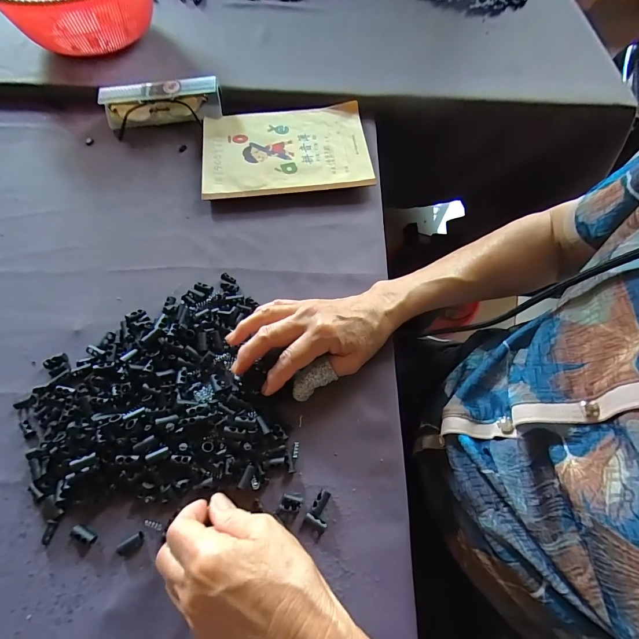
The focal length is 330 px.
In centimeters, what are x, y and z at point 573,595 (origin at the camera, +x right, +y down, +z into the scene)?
(16.7, 18.2, 22.0)

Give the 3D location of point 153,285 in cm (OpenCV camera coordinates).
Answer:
(-17.7, -3.7, 35.7)

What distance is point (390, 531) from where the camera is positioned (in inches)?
10.50

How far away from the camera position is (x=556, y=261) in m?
0.335

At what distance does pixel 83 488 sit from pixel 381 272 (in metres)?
0.333

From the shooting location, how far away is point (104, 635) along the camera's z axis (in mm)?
237

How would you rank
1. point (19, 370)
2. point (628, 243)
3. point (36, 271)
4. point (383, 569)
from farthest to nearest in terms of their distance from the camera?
point (36, 271) → point (19, 370) → point (383, 569) → point (628, 243)

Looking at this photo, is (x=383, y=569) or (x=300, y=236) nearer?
(x=383, y=569)

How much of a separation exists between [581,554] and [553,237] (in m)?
0.268

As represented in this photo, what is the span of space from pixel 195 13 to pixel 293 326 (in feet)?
2.057

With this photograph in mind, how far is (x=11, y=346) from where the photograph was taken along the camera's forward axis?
329mm

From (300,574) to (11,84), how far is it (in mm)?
703

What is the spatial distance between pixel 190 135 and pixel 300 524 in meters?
0.479

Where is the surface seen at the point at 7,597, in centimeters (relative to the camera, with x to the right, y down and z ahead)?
(-23.0, 20.5, 24.6)

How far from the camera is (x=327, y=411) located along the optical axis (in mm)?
306

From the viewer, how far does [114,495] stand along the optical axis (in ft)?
0.884

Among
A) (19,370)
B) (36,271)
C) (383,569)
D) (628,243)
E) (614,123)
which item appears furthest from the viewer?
(614,123)

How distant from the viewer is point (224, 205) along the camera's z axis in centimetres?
39.8

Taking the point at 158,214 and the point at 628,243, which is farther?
the point at 158,214

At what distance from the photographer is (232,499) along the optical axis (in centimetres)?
26.7

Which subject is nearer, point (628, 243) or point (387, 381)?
point (628, 243)

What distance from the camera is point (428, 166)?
23.04 inches

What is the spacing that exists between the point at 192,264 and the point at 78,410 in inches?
6.86
